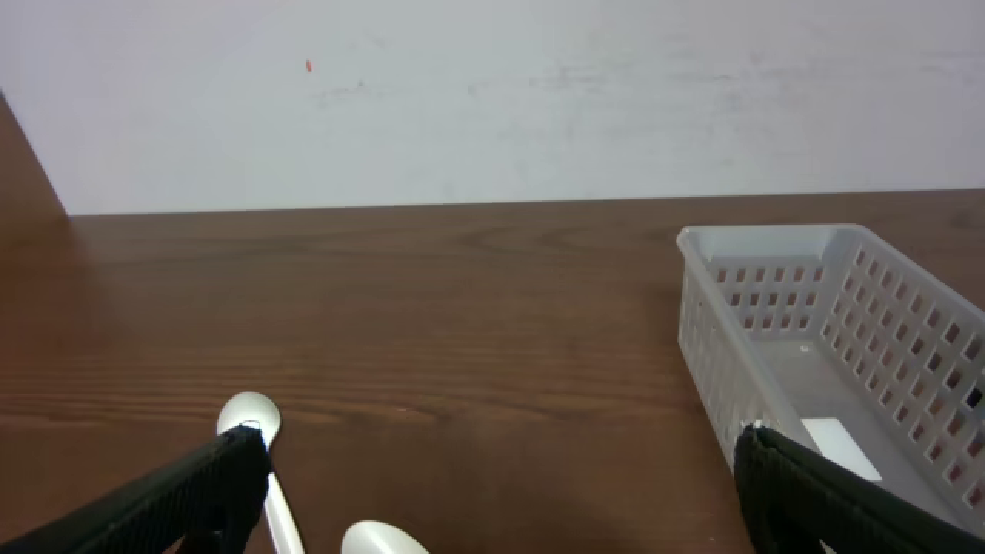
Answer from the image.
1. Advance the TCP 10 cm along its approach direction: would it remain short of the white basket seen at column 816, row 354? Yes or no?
yes
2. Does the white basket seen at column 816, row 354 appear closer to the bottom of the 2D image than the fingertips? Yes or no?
no
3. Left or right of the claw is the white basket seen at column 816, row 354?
right
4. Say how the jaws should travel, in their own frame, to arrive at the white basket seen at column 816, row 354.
23.1 cm right, 13.5 cm down, 22.6 cm forward
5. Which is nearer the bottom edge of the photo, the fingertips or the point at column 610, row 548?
the point at column 610, row 548
